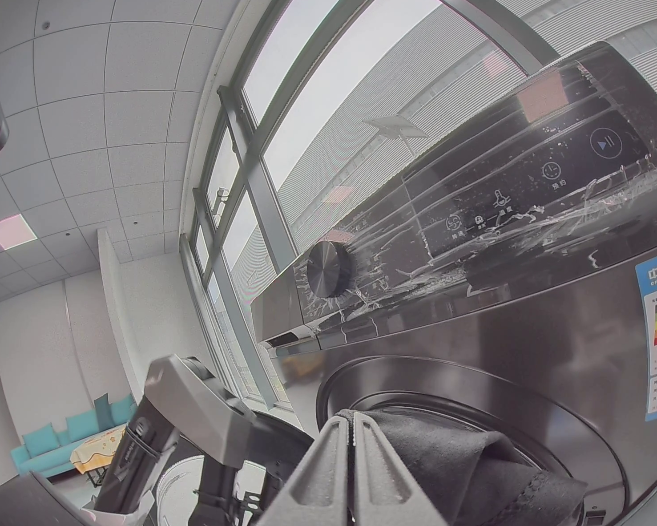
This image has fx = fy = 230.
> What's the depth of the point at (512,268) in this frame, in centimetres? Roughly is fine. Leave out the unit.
11
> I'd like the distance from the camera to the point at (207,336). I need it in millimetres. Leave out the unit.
3297
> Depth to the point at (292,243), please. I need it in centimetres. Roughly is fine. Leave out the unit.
147
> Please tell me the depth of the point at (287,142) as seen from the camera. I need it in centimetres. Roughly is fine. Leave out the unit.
139
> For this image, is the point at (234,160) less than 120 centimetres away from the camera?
no
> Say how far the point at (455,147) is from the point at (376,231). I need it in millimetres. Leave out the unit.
89
